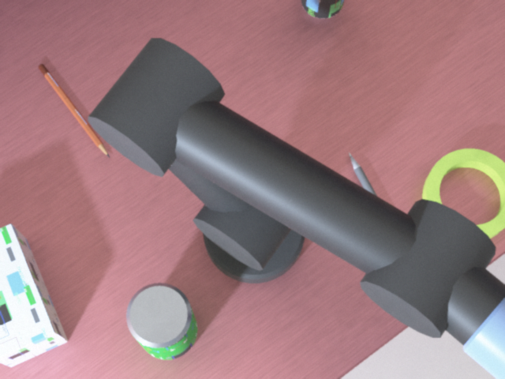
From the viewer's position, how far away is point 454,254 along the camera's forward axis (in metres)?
0.879

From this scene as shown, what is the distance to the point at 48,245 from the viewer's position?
1.132 metres

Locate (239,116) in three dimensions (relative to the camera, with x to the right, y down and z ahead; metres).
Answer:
(-0.012, -0.067, 0.909)

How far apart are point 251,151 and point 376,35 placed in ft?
1.260

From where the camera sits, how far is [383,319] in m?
1.110

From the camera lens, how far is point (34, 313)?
1.034m

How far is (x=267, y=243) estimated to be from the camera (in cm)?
98.4

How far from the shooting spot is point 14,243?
105.5 cm

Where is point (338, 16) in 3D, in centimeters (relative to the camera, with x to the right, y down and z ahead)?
(10.6, -21.3, 121.1)

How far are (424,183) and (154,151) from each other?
39.8 centimetres

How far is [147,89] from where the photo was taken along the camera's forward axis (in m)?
0.879

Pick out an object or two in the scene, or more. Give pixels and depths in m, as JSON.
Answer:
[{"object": "pencil", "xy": [72, 108], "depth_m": 1.169}, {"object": "can", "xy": [162, 320], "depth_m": 0.987}]

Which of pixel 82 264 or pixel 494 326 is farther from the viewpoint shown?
pixel 82 264

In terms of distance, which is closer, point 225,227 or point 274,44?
point 225,227

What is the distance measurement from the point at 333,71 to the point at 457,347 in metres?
0.818

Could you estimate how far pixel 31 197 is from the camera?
1.148 metres

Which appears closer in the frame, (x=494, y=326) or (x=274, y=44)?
(x=494, y=326)

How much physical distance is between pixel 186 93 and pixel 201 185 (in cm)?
10.5
